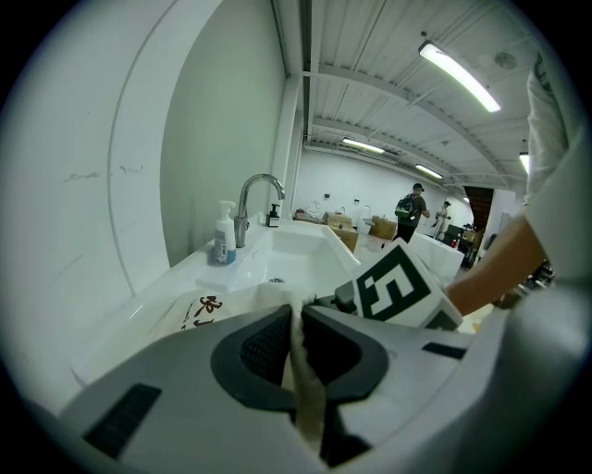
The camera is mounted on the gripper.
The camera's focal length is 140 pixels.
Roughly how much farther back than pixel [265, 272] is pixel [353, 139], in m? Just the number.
2.60
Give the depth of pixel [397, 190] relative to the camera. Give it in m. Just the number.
4.24
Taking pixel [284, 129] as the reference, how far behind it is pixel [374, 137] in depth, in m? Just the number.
1.35
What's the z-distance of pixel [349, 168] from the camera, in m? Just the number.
4.21
